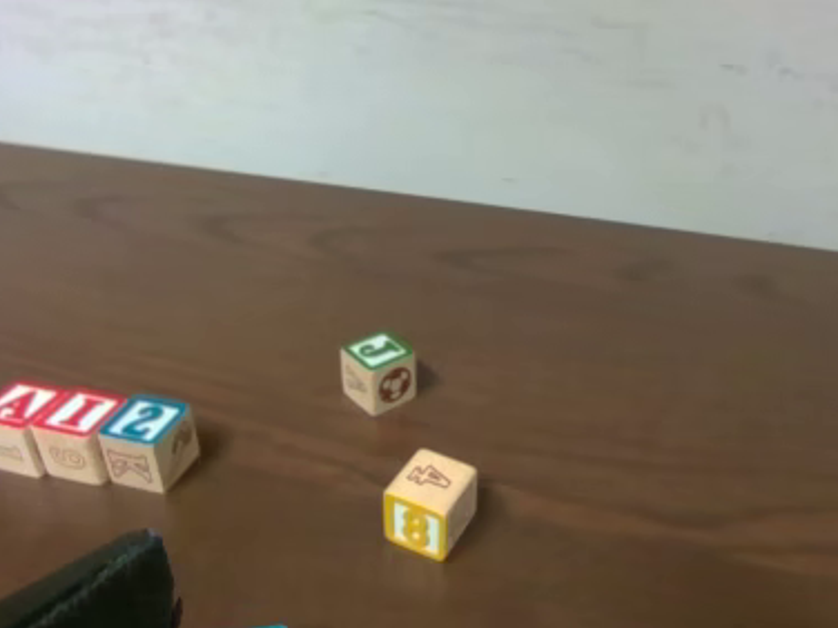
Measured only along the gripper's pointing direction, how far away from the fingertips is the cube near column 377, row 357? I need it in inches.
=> 10.5 in
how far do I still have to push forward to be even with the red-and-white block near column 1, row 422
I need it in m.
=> 0.200 m
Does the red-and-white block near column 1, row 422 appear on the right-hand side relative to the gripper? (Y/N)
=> N
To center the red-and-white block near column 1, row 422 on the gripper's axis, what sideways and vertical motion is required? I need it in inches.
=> 9.1 in to the left, 4.1 in down
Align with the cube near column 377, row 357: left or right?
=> Left
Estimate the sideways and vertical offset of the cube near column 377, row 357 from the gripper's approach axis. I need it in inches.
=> 2.9 in to the left, 4.1 in down
